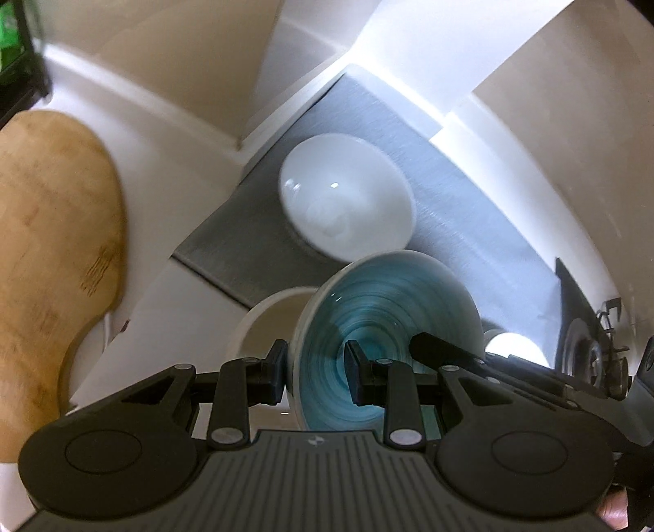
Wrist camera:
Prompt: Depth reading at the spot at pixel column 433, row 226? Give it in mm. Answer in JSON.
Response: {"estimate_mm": 329}

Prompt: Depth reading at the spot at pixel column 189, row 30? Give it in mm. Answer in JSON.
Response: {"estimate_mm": 129}

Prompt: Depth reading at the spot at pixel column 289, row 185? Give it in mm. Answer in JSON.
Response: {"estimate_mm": 250}

